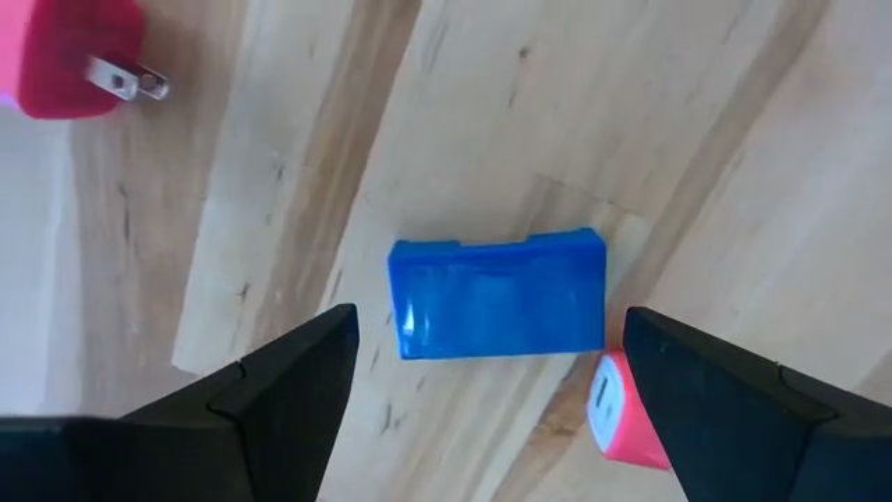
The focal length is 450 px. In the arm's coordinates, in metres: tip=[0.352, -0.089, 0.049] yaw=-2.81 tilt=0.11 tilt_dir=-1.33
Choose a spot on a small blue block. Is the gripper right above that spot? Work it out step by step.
Small blue block: pixel (503, 299)
Where the gripper would land: (483, 303)
Gap right in the picture ≈ 0.006 m
Gap up in the picture ≈ 0.001 m
Picture right, in the arm's axes = (cos(yaw), sin(yaw)) = (cos(-2.81), sin(-2.81)) = (-0.946, -0.326)
Picture up, in the arm's axes = (-sin(yaw), cos(yaw)) = (0.326, -0.946)
Move = gap right · picture right + gap up · picture up = 0.006 · (-0.946, -0.326) + 0.001 · (0.326, -0.946) = (-0.005, -0.003) m
Target = tip + move = (0.352, -0.089) + (-0.005, -0.003) = (0.347, -0.092) m
Length of the move = √((-0.005)² + (-0.003)²) = 0.006 m
Lined up (within 0.02 m)? 0.006 < 0.02, so yes
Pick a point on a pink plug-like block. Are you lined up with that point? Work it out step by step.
Pink plug-like block: pixel (627, 438)
Where the gripper would land: (483, 303)
Gap right in the picture ≈ 0.043 m
Gap up in the picture ≈ -0.039 m
Picture right, in the arm's axes = (cos(yaw), sin(yaw)) = (cos(-2.81), sin(-2.81)) = (-0.946, -0.326)
Picture up, in the arm's axes = (-sin(yaw), cos(yaw)) = (0.326, -0.946)
Move = gap right · picture right + gap up · picture up = 0.043 · (-0.946, -0.326) + (-0.039) · (0.326, -0.946) = (-0.053, 0.023) m
Target = tip + move = (0.352, -0.089) + (-0.053, 0.023) = (0.299, -0.066) m
Length of the move = √((-0.053)² + 0.023²) = 0.058 m
Lined up (within 0.02 m)? 0.058 ≥ 0.02, so no
